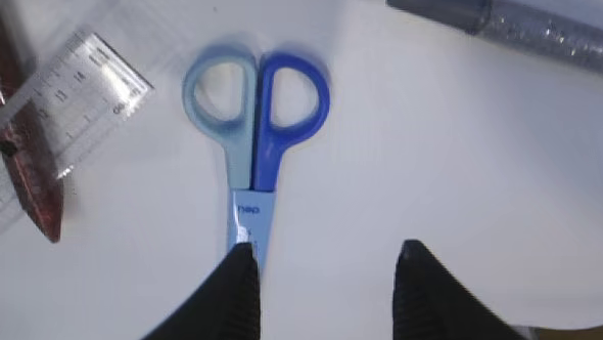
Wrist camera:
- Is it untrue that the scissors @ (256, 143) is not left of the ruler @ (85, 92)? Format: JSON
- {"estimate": "no"}
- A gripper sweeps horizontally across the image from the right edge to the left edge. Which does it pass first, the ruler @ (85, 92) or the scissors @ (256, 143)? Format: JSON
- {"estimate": "the scissors"}
